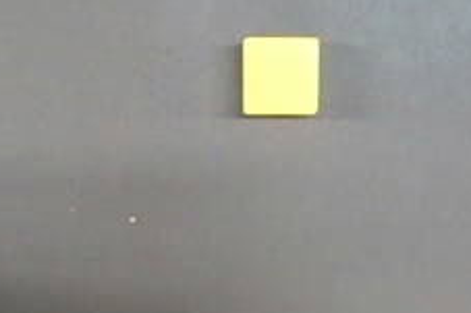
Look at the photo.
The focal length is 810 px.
Would a 32 mm slot accommodate the yellow block @ (281, 65) widthwise? -> no
depth from camera for the yellow block @ (281, 65)
Use a full sentence. -> The yellow block @ (281, 65) lies at roughly 531 mm from the camera.
